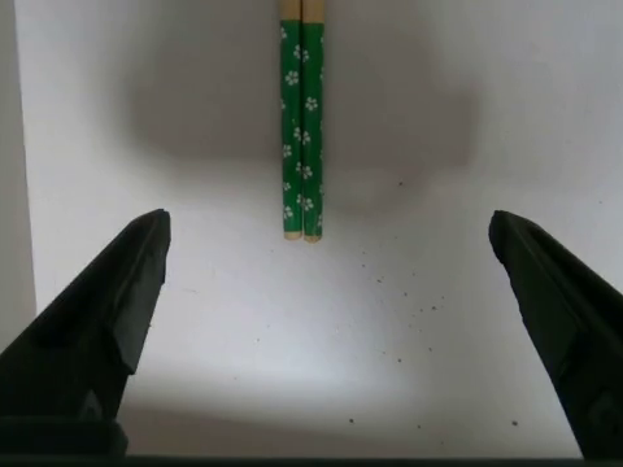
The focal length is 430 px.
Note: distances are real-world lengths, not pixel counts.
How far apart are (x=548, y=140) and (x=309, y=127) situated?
0.090 meters

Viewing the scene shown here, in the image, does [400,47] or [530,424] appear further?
[530,424]

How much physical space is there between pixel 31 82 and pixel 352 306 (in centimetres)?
15.5

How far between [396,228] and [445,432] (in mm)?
114

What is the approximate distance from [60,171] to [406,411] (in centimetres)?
19.0

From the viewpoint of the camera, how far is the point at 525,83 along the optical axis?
0.153 metres

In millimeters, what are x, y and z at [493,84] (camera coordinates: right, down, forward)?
(65, -54, 154)

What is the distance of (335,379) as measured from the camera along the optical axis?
0.203 meters

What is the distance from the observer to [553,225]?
17.3cm

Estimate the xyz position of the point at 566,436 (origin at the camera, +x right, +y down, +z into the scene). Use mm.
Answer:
(126, 100, 212)

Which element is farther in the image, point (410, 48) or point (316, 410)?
point (316, 410)

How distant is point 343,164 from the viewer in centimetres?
16.6

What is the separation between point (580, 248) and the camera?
0.581 ft

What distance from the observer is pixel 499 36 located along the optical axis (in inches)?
5.81

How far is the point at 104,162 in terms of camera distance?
0.166 meters

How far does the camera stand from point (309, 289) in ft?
0.613

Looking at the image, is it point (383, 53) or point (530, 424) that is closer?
point (383, 53)

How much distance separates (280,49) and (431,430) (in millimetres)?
189

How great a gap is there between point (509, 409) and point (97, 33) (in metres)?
0.241

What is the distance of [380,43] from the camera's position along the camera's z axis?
0.149 m

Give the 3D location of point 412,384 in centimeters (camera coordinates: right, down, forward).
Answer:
(4.8, 7.2, 20.4)
